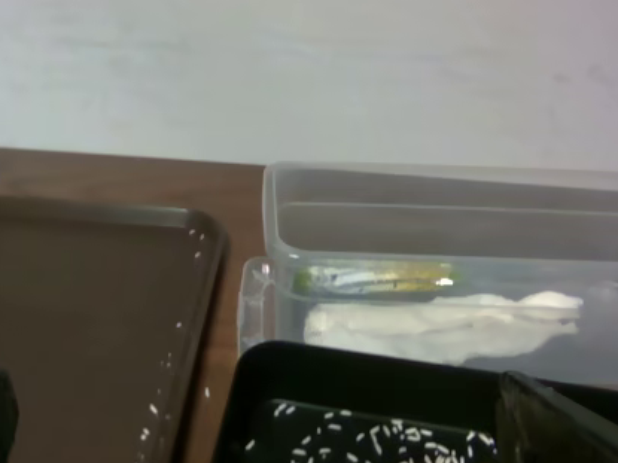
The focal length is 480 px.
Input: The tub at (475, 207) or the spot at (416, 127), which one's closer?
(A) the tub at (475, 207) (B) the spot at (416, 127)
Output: A
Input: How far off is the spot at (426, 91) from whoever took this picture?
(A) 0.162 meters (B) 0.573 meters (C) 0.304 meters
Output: B
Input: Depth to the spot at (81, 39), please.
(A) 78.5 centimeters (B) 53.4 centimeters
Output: B
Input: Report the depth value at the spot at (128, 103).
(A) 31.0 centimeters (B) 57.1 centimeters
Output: B
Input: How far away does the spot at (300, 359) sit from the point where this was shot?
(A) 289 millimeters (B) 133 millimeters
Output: A
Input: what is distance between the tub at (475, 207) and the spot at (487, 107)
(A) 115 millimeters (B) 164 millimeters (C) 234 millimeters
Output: C
